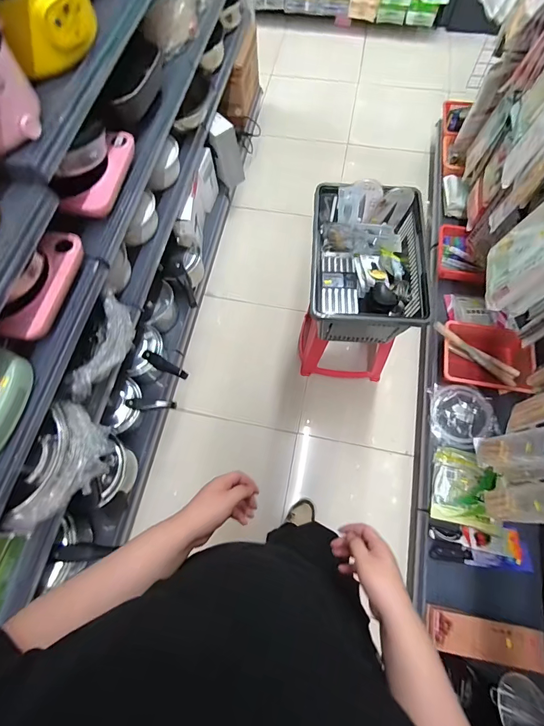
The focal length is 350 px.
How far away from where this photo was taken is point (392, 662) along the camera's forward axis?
0.427 meters

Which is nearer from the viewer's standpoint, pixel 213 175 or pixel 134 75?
pixel 134 75

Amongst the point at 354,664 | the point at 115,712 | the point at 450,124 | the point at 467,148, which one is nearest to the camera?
the point at 115,712

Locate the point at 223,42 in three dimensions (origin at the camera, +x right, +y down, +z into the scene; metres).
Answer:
(-0.226, -1.488, 1.621)

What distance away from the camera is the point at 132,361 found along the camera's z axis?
53.82 inches

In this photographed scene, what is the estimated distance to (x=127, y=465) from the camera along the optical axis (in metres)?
1.242

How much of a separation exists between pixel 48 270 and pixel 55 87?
1.313 feet

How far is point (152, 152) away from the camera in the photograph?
1176 millimetres

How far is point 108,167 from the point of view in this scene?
3.249ft

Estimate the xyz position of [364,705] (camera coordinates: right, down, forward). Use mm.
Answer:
(188, 694, 708)

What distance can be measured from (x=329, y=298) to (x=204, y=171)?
105.2cm

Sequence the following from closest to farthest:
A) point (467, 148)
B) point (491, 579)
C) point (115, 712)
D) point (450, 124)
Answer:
point (115, 712)
point (491, 579)
point (467, 148)
point (450, 124)

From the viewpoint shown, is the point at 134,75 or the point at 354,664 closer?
the point at 354,664

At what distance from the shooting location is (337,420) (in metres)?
1.821

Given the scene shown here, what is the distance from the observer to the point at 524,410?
98.1cm

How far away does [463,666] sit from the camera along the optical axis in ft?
3.499

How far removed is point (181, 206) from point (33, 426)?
3.397 ft

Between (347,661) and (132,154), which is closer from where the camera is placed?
(347,661)

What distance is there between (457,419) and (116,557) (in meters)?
1.332

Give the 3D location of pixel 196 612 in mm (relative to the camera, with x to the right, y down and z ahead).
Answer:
(-101, 334, 468)

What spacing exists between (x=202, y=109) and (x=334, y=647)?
1897 millimetres

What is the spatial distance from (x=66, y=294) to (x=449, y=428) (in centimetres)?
138.5

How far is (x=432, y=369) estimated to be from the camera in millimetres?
1496
